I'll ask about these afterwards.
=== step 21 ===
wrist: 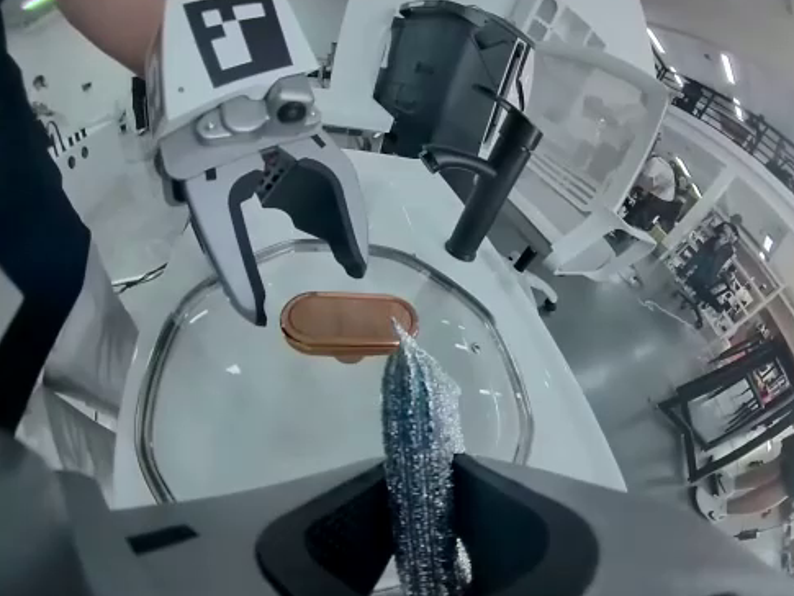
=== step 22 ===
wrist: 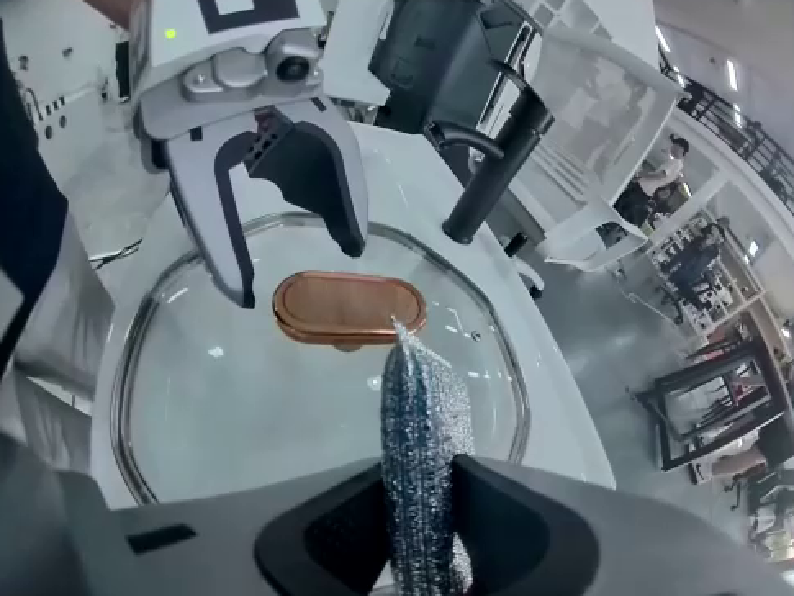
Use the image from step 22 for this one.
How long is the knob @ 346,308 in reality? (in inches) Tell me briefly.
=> around 2.9 inches
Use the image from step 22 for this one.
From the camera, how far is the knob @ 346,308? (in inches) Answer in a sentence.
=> It's about 4.4 inches away.
